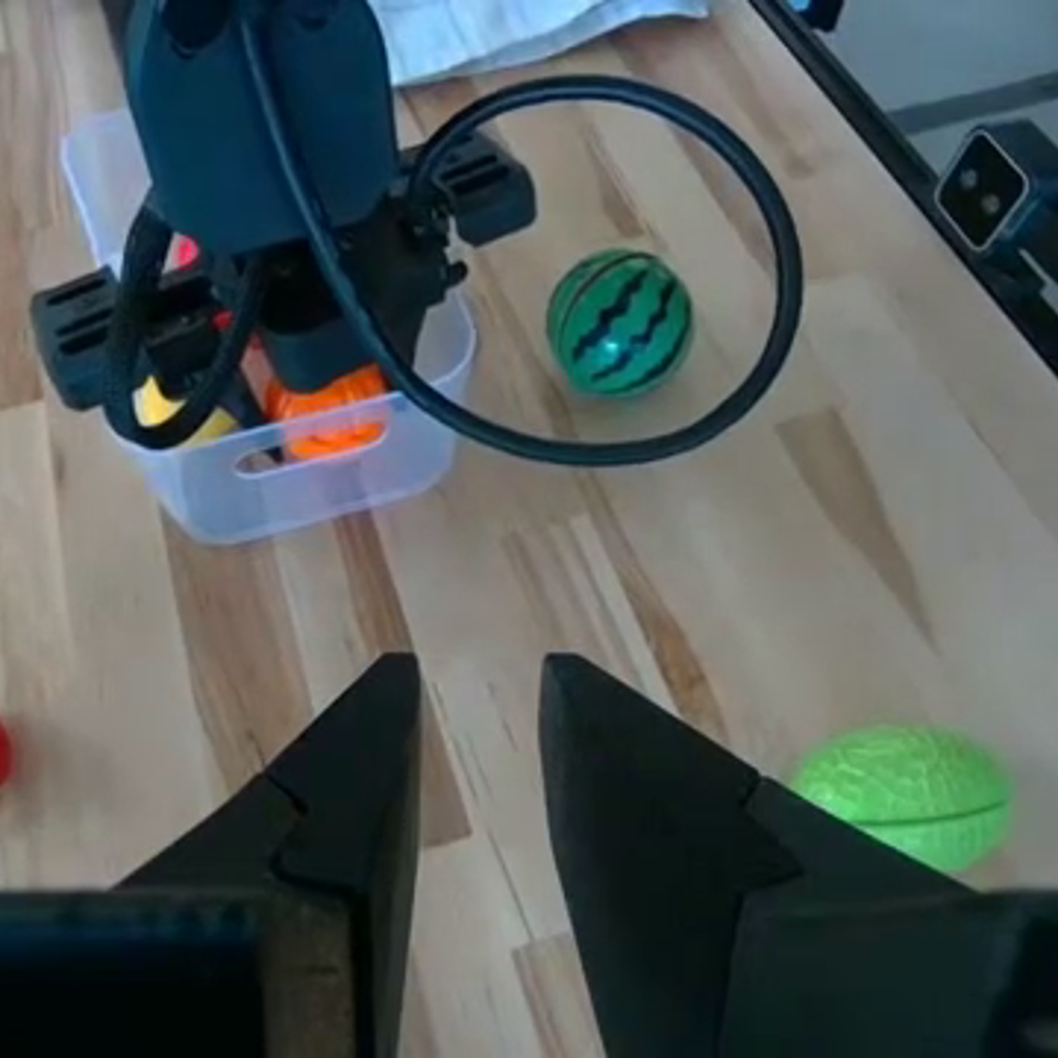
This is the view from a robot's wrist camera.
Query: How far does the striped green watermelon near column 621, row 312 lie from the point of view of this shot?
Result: Approximately 39.5 cm.
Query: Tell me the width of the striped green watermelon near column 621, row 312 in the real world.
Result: Around 6.0 cm, I'd say.
